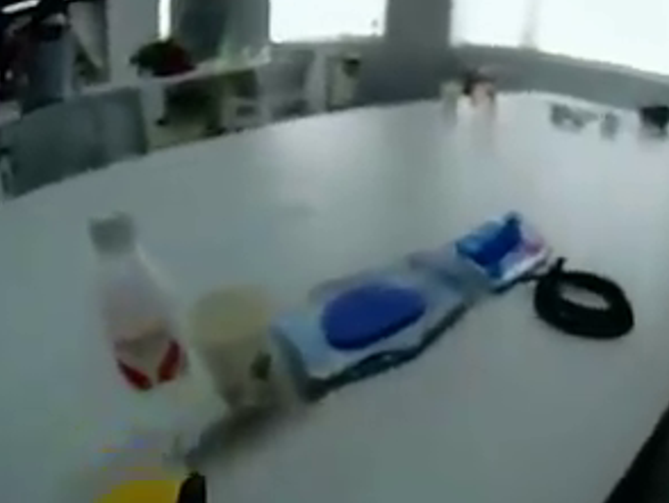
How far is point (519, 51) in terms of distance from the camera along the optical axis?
2.474m

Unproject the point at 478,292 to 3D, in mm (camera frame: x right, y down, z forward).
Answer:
(154, 44, 498)

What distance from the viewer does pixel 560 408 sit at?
33.8 cm

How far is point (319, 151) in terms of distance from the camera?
3.447ft

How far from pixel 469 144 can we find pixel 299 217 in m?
0.538

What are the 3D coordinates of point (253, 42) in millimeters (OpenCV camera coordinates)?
(-943, -2138, 4678)

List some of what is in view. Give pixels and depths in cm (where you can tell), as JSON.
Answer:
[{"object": "blue-centred pouch", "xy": [372, 324], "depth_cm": 44.7}, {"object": "coiled black cable", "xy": [581, 303]}, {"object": "cup", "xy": [235, 342], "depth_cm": 33.2}, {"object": "bottle", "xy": [135, 319], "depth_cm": 28.7}, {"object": "blue packet", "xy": [494, 249], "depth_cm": 55.0}, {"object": "table", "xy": [444, 463], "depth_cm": 30.8}]

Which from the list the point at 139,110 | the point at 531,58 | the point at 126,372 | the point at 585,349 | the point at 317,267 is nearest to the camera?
the point at 126,372

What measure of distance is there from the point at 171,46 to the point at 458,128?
2963mm

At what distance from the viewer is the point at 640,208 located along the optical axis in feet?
2.297

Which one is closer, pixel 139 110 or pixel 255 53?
pixel 139 110

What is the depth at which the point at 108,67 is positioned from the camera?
4.923m

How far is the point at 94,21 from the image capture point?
4878 mm

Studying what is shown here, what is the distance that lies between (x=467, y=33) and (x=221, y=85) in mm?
1830

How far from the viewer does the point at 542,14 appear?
2.305 m

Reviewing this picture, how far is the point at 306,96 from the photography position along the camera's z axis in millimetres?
3258

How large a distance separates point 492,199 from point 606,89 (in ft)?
6.347

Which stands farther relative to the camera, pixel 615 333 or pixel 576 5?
pixel 576 5
